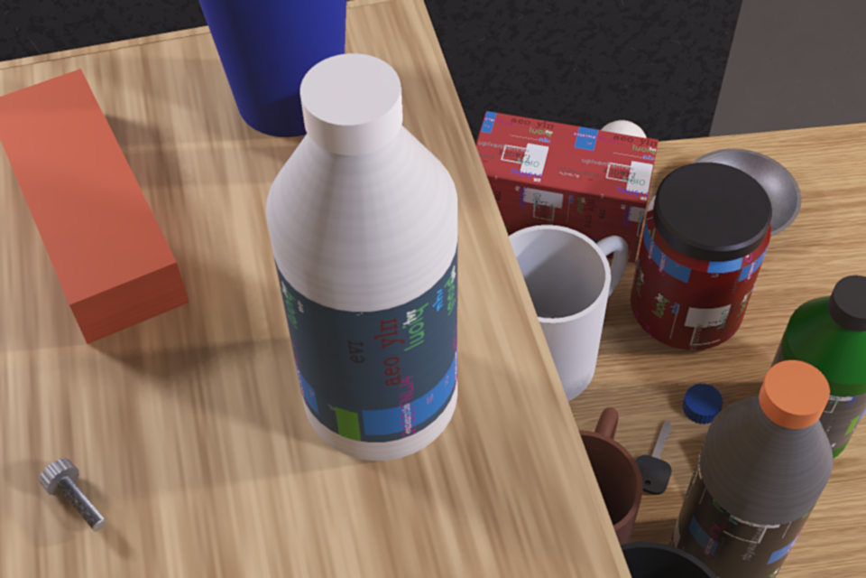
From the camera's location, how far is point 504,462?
18.86 inches

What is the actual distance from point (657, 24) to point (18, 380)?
924mm

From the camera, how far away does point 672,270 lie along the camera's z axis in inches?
29.71

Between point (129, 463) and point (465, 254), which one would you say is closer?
point (129, 463)

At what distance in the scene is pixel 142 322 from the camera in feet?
1.71

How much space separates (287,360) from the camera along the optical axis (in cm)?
50.9

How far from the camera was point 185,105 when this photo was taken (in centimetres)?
59.9

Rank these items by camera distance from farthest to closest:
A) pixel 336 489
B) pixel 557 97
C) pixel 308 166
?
pixel 557 97 > pixel 336 489 > pixel 308 166

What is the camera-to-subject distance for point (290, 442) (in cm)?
48.6

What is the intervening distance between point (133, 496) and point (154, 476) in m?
0.01

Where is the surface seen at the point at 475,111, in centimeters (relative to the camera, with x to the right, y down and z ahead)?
(4.8, -19.9, 134.4)

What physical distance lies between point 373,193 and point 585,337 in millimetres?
392

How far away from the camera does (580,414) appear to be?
792mm

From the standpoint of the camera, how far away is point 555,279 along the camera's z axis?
799 millimetres

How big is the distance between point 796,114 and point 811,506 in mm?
1370

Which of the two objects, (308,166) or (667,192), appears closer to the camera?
(308,166)

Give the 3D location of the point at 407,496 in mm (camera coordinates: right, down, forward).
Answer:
(-10, 81, 471)
